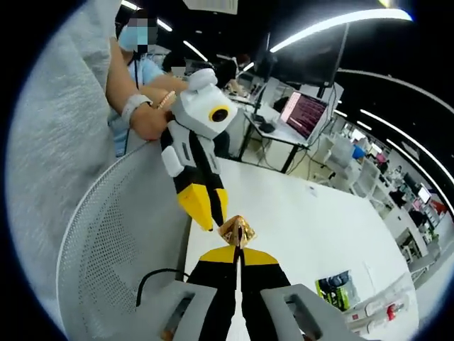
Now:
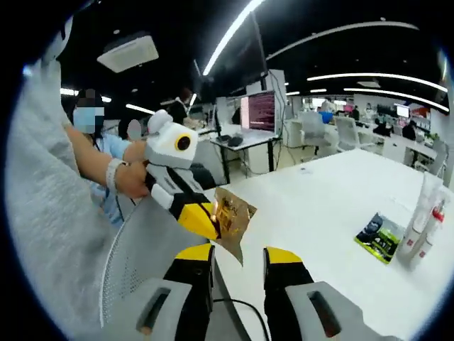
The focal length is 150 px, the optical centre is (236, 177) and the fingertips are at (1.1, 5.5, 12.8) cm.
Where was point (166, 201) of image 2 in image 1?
[174, 168]
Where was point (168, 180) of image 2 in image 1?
[185, 147]
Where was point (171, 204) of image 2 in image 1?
[177, 174]
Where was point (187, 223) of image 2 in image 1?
[186, 202]
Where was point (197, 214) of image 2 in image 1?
[200, 199]
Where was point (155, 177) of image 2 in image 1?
[173, 138]
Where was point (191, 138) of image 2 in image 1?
[228, 113]
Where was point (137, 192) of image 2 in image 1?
[149, 135]
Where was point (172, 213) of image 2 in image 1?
[175, 182]
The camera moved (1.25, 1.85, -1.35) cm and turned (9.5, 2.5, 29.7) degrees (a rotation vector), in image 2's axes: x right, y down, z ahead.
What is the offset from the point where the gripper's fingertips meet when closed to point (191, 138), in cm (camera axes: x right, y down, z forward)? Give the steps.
Same point in image 1: (228, 113)
Lens distortion: too large to triangulate
Depth by eye ≈ 20.8 cm
Right of the camera ≈ -6.6 cm
Down from the camera ≈ -5.7 cm
Offset = (right, down, depth) − fingertips = (-6.6, -5.7, 20.8) − (1.1, 5.5, 12.8) = (-7.7, -11.2, 8.0) cm
Between the fingers? no
